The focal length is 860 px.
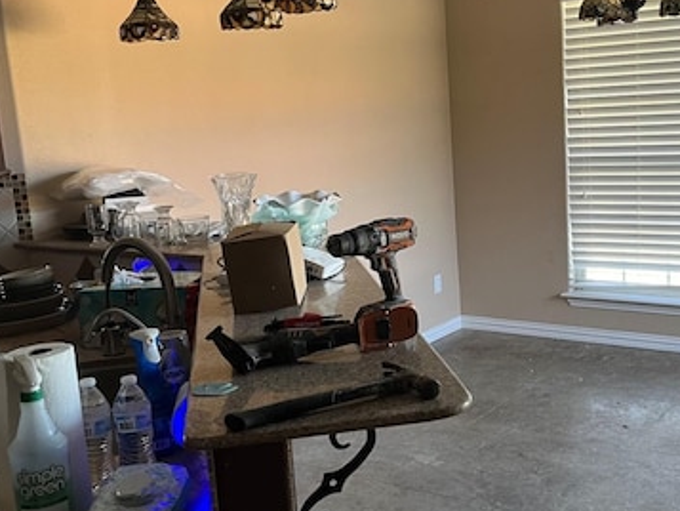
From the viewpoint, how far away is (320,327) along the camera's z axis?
1.85m

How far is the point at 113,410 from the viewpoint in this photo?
5.46ft

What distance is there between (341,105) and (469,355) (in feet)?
5.60

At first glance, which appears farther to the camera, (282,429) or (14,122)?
(14,122)

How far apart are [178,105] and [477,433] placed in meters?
2.09

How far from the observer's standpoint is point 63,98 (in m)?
3.74

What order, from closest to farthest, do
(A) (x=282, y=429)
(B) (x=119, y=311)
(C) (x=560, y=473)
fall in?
(A) (x=282, y=429)
(B) (x=119, y=311)
(C) (x=560, y=473)

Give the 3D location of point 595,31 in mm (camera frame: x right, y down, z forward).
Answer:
(1514, -1333, 4921)

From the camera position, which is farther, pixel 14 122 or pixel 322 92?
pixel 322 92

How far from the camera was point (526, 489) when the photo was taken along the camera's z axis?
3410 millimetres

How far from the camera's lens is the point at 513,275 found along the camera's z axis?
5555 mm

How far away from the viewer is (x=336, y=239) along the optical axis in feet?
7.30

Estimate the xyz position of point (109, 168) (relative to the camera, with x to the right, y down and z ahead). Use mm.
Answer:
(-972, -372, 3790)

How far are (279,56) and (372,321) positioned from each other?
10.1ft

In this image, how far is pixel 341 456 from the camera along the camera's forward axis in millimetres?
3960

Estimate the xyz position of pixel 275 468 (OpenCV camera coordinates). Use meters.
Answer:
(-0.10, 0.34, 1.41)

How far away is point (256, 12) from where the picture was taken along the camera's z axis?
3.02m

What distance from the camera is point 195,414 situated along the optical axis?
4.75ft

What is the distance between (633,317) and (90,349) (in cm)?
365

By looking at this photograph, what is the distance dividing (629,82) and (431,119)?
1283mm

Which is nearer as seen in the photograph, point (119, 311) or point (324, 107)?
point (119, 311)

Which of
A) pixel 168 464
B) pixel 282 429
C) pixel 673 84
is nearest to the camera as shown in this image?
pixel 282 429

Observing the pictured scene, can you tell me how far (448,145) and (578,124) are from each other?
91 cm
